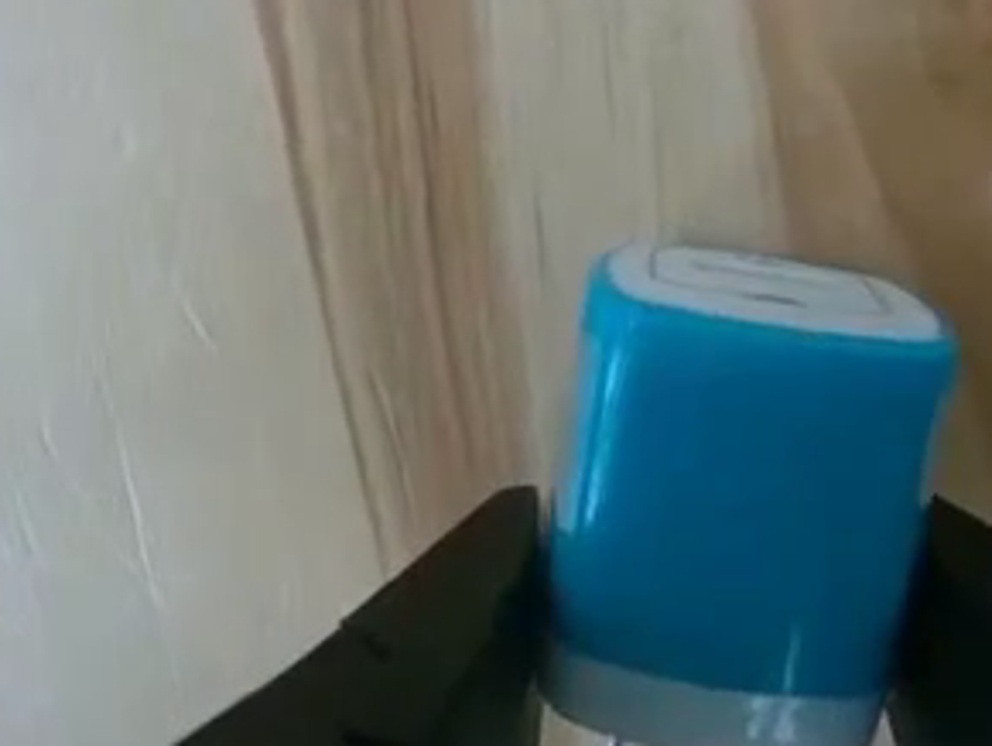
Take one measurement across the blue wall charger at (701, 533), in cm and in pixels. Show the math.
Actual size ≈ 2.6 cm
Edge pixels: (554, 508), (911, 571)
Size in pixels = √((911 - 554)² + (571 - 508)²) = 363 px
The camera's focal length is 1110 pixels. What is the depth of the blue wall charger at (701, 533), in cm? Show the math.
Depth = focal length · actual size / size in pixels = 1110 · 2.6 / 363 = 8.0 cm
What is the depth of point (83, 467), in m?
0.114
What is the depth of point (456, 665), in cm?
6.9
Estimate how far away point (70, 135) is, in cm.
10.5
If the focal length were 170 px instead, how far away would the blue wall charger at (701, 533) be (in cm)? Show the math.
Depth = focal length · actual size / size in pixels = 170 · 2.6 / 363 = 1.2 cm
